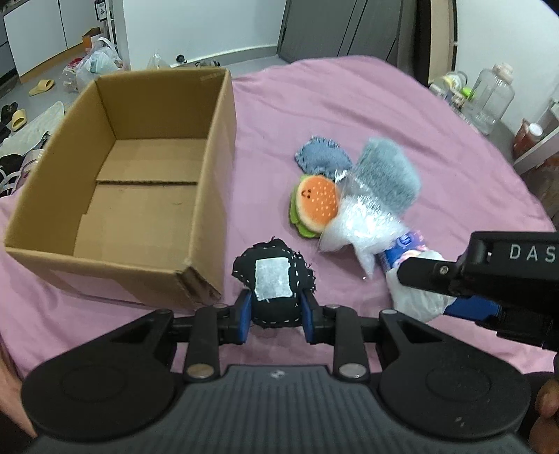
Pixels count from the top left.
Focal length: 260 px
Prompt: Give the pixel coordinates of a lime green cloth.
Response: I'd need a view that shows the lime green cloth, and this one doesn't.

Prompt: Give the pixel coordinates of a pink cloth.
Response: (349, 104)

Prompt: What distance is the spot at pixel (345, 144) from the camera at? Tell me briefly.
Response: The camera is 30.9 cm from the spot at pixel (345, 144).

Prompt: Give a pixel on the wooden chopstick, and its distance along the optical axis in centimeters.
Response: I'd need a view that shows the wooden chopstick, and this one doesn't.

